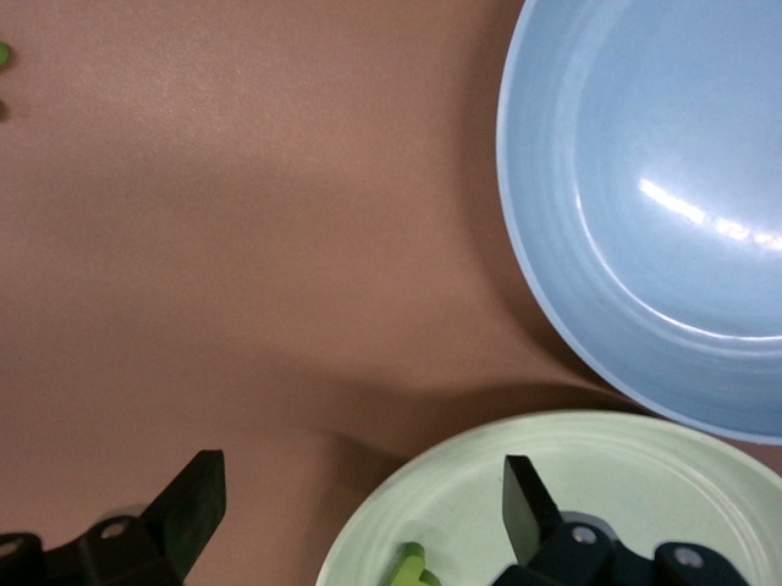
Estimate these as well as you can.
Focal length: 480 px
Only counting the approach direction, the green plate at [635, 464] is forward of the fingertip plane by 14 millimetres.
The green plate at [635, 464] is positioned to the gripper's right.
